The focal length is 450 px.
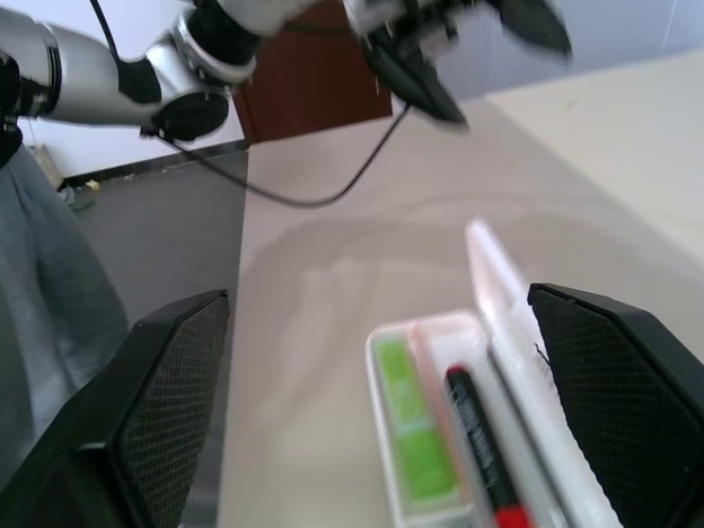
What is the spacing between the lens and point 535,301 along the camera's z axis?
10.3cm

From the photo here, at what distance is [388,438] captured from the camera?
27.5 cm

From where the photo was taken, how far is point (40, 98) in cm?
30.9

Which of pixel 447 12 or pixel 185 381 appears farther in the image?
pixel 447 12

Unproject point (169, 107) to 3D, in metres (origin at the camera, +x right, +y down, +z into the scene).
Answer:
(-0.152, -0.131, 0.369)

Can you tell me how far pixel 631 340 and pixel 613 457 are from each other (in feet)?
0.065

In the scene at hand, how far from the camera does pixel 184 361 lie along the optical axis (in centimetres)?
7.4

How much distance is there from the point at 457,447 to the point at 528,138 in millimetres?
413

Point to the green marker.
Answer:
(414, 429)

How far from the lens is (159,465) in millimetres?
63

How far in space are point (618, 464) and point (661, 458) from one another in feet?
0.035

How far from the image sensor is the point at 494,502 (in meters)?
0.233

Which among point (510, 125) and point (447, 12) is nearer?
point (447, 12)

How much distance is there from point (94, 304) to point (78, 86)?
721 millimetres

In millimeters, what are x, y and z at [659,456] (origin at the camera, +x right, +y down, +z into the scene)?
(43, 27, 63)

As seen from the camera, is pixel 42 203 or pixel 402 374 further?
pixel 42 203

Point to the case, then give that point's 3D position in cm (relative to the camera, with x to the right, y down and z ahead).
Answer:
(386, 335), at (2.6, 5.4, 33.6)

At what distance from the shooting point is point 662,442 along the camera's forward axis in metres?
0.062

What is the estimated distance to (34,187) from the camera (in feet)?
2.679
